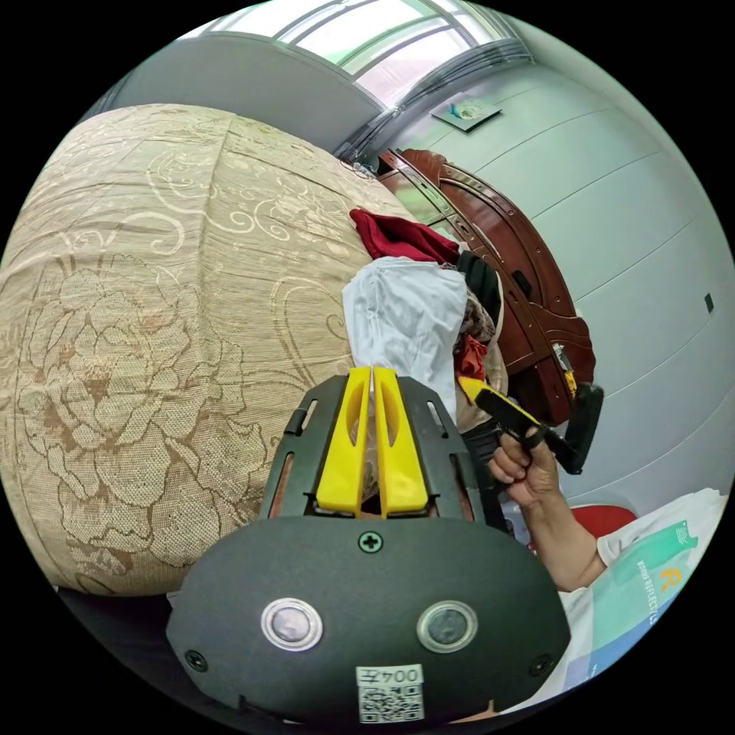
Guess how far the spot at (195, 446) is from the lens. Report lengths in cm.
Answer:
12.7 cm.
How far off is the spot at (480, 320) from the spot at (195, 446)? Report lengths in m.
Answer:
0.604 m.
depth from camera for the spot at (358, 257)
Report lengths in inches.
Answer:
18.7 in.
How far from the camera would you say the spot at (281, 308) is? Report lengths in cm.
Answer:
25.0 cm.
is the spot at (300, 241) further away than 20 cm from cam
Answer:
Yes.
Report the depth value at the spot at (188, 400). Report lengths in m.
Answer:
0.135 m.
